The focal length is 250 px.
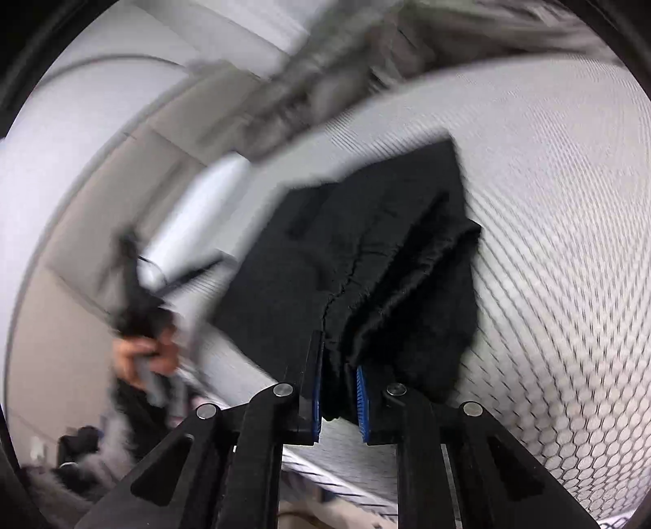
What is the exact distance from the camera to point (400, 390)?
7.5 centimetres

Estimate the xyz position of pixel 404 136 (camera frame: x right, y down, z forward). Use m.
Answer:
(0.124, -0.243, 0.375)

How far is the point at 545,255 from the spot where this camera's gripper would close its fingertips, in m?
0.17

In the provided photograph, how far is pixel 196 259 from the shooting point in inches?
28.17

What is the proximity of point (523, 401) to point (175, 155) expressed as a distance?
64.25 inches

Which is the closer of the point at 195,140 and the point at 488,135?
the point at 488,135

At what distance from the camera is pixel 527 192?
0.18 meters

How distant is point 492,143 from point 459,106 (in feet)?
0.56

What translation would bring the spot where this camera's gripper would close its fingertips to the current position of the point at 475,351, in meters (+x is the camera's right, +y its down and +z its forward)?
(0.095, 0.016, 0.014)

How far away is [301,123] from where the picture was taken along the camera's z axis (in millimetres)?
681

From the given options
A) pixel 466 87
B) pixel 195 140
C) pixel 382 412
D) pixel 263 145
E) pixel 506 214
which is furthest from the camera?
pixel 195 140

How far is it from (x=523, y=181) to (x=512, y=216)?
5.4 cm

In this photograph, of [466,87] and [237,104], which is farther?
[237,104]

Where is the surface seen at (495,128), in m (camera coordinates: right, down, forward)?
(0.225, -0.203, 0.246)

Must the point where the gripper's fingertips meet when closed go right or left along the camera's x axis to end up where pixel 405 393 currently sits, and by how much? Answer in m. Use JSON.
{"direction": "right", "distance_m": 0.023}

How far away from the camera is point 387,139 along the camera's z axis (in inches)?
15.94

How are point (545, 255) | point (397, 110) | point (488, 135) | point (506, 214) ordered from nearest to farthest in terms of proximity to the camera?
1. point (545, 255)
2. point (506, 214)
3. point (488, 135)
4. point (397, 110)

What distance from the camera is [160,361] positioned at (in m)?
0.24

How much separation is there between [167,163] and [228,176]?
24.67 inches

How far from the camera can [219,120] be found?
1.32m

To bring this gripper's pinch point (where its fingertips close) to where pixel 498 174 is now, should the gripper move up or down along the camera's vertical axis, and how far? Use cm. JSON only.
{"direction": "up", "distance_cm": 14.4}

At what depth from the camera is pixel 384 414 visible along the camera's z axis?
6.8cm

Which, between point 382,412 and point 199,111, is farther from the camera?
point 199,111

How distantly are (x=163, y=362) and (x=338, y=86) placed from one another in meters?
0.73

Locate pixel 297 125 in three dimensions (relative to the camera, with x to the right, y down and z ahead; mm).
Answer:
(-117, -481, 688)

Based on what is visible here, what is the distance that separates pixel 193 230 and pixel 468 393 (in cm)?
84.0

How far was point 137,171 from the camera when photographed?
0.94 meters
